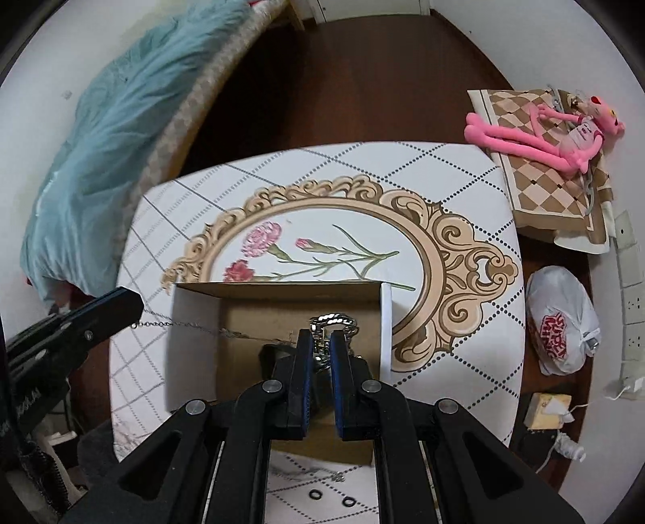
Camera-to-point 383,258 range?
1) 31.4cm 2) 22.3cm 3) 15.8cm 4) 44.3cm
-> 2
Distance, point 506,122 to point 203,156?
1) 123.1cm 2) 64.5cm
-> 1
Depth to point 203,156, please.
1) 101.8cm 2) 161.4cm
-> 1
